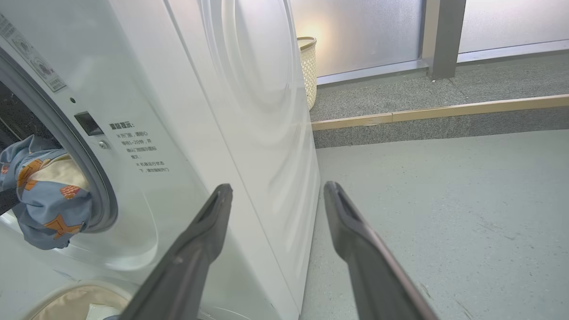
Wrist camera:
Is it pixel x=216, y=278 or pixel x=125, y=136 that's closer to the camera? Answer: pixel x=125, y=136
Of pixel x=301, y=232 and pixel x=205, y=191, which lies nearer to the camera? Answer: pixel x=205, y=191
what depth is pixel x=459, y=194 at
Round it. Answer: 0.64 m
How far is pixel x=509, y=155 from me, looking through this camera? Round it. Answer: 0.70 m
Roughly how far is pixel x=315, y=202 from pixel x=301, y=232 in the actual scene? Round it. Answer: 0.18 m
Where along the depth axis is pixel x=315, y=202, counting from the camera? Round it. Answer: 0.67 m
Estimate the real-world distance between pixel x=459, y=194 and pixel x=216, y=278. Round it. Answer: 0.66 m
